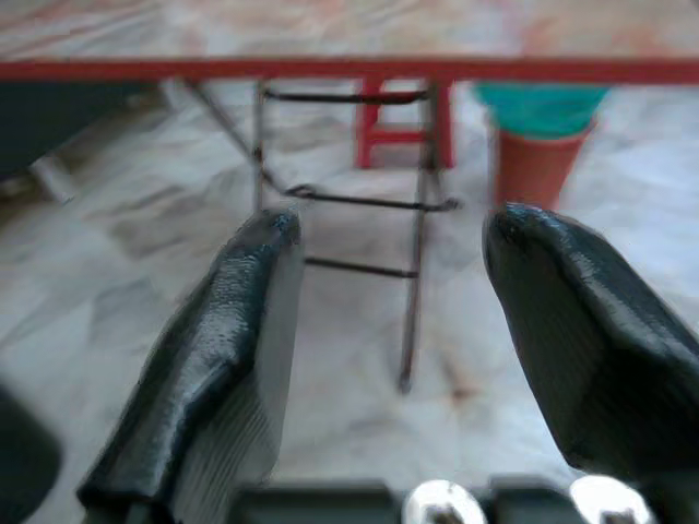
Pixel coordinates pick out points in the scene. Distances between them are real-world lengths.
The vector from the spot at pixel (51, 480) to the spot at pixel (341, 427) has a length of 54.4 cm.
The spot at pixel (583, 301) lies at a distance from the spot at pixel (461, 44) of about 26.5 cm.
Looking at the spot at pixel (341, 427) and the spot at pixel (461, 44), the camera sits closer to the spot at pixel (461, 44).
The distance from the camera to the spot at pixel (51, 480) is 83.1 cm.
